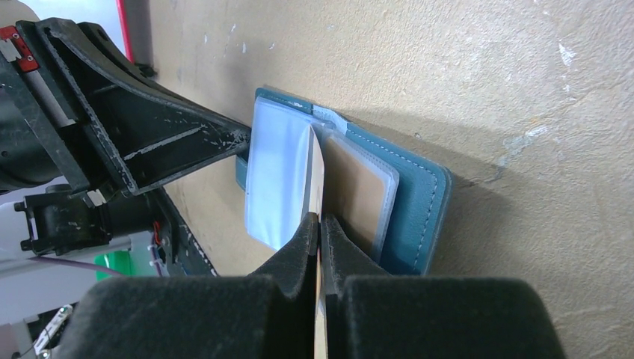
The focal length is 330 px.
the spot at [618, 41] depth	79mm.
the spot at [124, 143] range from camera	192mm.
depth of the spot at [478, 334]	30mm.
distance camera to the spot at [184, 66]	321mm.
